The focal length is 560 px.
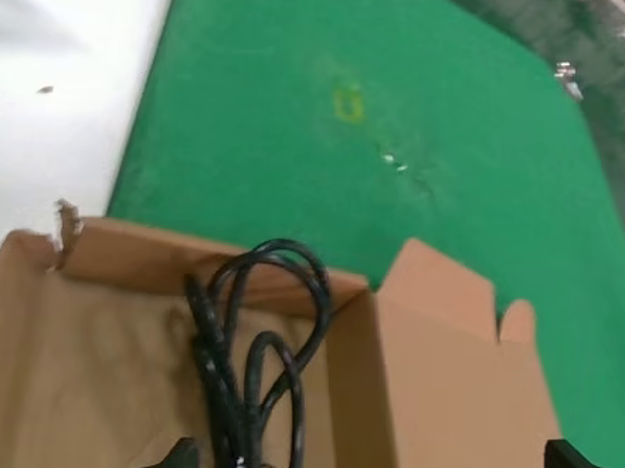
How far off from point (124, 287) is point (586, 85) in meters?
3.59

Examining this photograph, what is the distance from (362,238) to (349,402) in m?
0.15

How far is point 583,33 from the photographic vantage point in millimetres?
3695

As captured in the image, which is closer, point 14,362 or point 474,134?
point 14,362

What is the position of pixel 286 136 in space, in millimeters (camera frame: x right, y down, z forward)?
(-21, -80, 459)

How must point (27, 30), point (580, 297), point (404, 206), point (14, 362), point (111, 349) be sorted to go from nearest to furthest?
point (14, 362) → point (111, 349) → point (27, 30) → point (404, 206) → point (580, 297)

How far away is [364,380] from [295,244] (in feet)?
0.31

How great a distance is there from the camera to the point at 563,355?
0.52 meters

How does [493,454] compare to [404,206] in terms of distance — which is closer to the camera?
[493,454]

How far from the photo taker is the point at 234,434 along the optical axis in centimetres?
27.2

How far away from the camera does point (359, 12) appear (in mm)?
612

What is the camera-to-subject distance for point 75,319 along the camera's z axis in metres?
0.30

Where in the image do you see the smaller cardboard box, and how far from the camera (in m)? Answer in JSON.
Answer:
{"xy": [47, 385], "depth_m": 0.277}

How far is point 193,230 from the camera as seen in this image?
1.211ft

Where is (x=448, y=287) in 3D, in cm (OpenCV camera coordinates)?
(10.3, 4.0, 41.8)

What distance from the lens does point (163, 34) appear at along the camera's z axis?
44.3cm

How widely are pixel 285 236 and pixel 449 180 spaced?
0.725 feet

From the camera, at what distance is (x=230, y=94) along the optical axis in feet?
1.47
